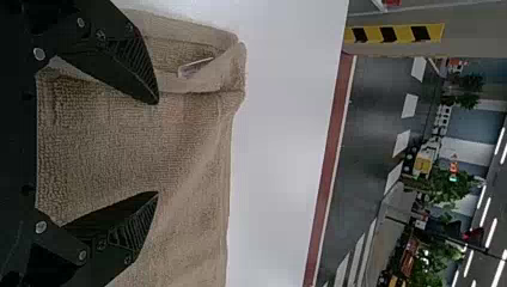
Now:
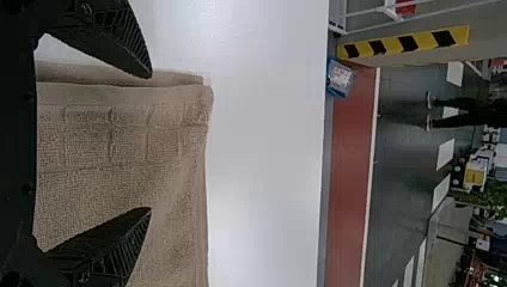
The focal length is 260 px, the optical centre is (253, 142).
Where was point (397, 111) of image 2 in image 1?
[366, 100]
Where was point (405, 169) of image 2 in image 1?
[367, 154]
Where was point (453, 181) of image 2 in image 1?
[405, 167]
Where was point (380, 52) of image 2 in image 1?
[361, 40]
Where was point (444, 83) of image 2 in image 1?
[408, 77]
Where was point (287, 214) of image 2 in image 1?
[295, 187]
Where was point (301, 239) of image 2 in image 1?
[303, 211]
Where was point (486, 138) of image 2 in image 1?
[435, 131]
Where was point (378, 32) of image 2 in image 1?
[362, 20]
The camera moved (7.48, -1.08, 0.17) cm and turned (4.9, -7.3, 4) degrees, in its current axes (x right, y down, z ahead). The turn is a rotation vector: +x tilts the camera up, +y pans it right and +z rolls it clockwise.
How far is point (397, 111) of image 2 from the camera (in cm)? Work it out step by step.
In image 1: (366, 100)
Lens distortion: small
With the camera's turn undone = (366, 100) rotated by (-4.9, 7.3, -4) degrees = (404, 111)
Shift in x = 404 - 397 = 7 px, too small to triangulate
Depth by eye ~ 326.6 cm
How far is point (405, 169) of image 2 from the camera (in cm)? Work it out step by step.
In image 1: (367, 154)
Lens distortion: small
With the camera's turn undone = (367, 154) rotated by (-4.9, 7.3, -4) degrees = (411, 168)
Shift in x = 411 - 405 = 6 px, too small to triangulate
Depth by eye ~ 381.0 cm
